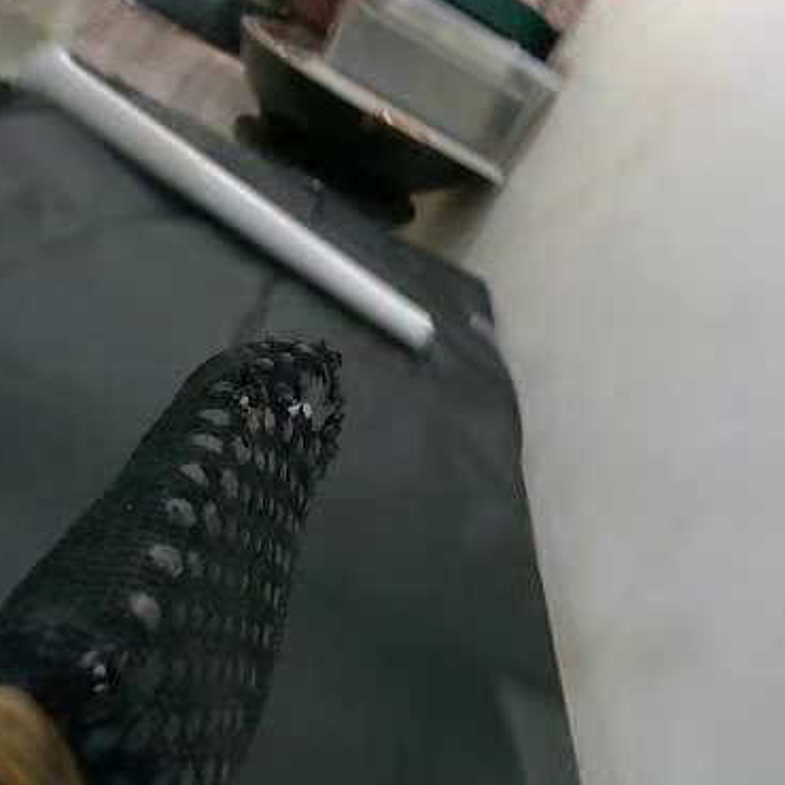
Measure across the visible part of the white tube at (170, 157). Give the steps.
Real span ≈ 37.5 cm
Opposite edges: (28, 56), (427, 341)
Span in pixels = √((427 - 28)² + (341 - 56)²) = 490 px
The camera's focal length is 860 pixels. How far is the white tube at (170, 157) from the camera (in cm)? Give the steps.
Depth = focal length × real span / span in pixels = 860 × 37.5 / 490 = 65.8 cm
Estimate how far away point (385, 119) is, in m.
1.08
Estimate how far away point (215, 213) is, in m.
0.72
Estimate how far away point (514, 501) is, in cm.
59.5
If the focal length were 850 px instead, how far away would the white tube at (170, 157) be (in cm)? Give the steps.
Depth = focal length × real span / span in pixels = 850 × 37.5 / 490 = 65.1 cm
